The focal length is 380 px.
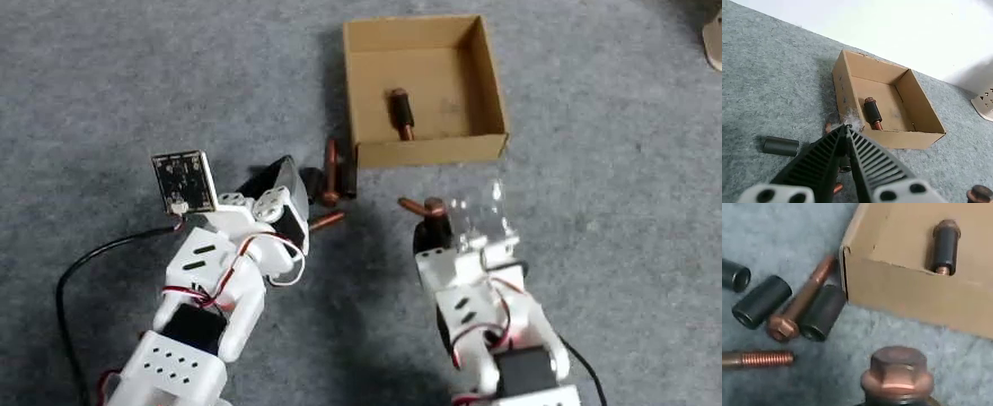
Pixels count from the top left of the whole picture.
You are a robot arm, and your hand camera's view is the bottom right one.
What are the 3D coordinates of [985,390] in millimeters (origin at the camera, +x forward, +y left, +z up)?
(218, -77, -52)

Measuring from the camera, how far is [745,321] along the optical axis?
241mm

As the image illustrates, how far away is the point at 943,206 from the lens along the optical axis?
321mm

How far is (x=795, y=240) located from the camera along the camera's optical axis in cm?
29.5

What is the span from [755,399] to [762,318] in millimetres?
51

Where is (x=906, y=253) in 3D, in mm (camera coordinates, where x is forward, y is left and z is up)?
(286, -37, 38)

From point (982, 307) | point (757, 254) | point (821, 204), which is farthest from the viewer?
point (821, 204)

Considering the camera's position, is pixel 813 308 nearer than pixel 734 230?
Yes

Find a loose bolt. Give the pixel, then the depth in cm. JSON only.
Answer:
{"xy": [793, 303], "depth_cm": 24.7}

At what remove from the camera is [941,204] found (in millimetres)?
322

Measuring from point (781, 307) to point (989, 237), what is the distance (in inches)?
6.67

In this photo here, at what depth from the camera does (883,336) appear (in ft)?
0.80

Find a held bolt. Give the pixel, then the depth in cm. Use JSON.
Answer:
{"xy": [896, 374], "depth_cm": 9.8}

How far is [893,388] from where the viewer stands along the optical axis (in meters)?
0.10

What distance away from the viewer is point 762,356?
22.8 centimetres

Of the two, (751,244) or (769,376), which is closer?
(769,376)

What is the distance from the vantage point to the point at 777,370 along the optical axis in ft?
0.75

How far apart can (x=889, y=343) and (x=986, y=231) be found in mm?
134
